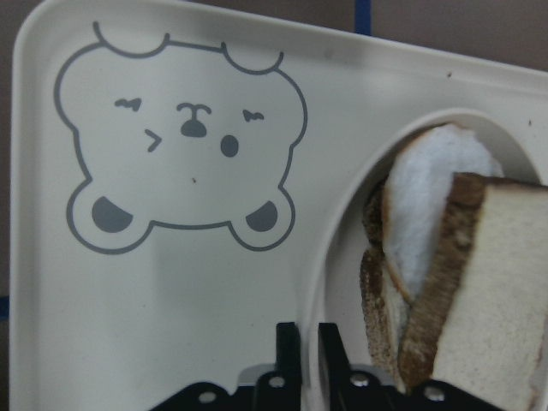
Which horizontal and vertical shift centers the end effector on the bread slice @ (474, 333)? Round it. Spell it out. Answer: Right by seven centimetres, up by zero centimetres.
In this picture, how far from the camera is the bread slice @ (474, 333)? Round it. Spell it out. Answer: Seventeen centimetres.
